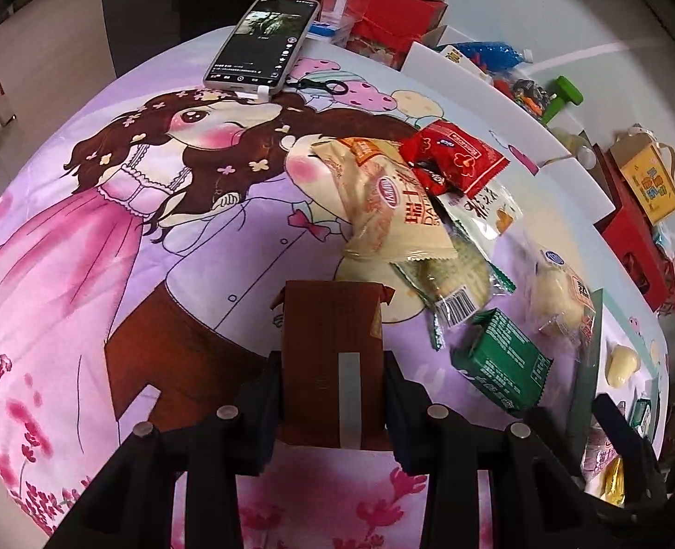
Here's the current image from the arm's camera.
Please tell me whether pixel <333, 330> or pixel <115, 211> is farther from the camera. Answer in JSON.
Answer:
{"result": "pixel <115, 211>"}
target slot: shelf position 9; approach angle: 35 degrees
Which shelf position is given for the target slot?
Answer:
The target slot is shelf position 9.
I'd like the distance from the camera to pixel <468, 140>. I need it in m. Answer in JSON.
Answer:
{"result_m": 0.186}
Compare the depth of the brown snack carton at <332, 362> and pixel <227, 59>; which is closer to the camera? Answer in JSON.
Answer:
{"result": "brown snack carton at <332, 362>"}
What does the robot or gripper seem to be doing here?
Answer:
It seems to be picking up or moving a brown box on a table of packaged snacks.
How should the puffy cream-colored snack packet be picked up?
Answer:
Grip it gently by an edge so the packet doesn't burst and the food inside isn't crushed.
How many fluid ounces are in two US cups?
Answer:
16 fluid ounces
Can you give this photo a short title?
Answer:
Gripper among snacks on an illustrated tablecloth
